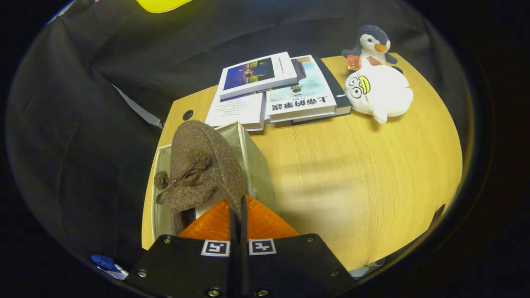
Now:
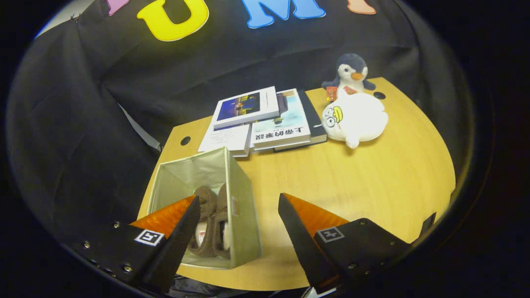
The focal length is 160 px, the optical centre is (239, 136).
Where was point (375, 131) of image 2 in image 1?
[401, 107]
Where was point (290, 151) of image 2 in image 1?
[310, 124]
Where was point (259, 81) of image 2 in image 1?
[267, 49]
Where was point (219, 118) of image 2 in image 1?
[226, 87]
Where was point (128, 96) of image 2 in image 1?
[122, 74]
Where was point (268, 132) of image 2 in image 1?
[286, 101]
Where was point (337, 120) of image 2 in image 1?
[364, 91]
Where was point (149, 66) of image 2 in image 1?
[142, 39]
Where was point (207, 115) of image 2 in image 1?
[211, 85]
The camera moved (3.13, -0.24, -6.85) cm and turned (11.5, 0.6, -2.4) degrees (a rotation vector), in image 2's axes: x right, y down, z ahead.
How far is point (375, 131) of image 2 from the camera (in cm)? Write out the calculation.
Same point in image 1: (401, 107)
Lens distortion: too large to triangulate
Estimated depth ≈ 30.8 cm
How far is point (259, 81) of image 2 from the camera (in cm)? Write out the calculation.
Same point in image 1: (267, 49)
Lens distortion: too large to triangulate
Estimated depth ≈ 71.5 cm
